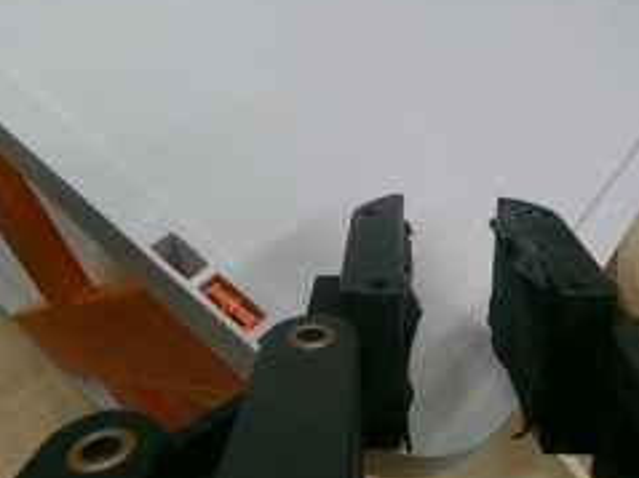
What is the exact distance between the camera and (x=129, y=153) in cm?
11.2

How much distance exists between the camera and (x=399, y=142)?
0.13 metres

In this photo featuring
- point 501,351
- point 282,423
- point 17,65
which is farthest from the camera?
point 17,65

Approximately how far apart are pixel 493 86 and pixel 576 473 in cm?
20.2

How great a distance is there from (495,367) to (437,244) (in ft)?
0.09

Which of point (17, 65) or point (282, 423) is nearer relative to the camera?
point (282, 423)

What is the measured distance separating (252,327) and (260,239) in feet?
0.07

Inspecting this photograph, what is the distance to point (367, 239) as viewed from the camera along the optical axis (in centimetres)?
8.6

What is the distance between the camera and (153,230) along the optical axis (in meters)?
0.11

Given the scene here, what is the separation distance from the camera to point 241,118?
12.8 cm

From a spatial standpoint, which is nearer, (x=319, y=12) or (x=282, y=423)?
(x=282, y=423)

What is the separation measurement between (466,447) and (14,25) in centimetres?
13.6

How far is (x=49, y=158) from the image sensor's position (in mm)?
102

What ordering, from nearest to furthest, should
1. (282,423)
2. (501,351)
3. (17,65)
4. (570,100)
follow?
(282,423)
(501,351)
(17,65)
(570,100)

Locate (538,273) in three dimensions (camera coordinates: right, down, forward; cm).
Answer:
(3.0, 0.5, 7.7)

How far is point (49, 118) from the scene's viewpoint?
0.357 ft

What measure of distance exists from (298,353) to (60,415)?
0.23 meters

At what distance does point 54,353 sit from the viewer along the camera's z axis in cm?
24.5

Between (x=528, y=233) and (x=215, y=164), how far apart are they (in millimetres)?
61

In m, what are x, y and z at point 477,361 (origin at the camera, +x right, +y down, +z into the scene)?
(0.026, 0.020, 0.091)

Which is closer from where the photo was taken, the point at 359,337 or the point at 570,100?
the point at 359,337

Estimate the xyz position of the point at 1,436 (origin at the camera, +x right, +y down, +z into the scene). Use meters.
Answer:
(-0.127, 0.080, 0.250)

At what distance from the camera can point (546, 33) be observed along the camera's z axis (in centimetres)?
17.9
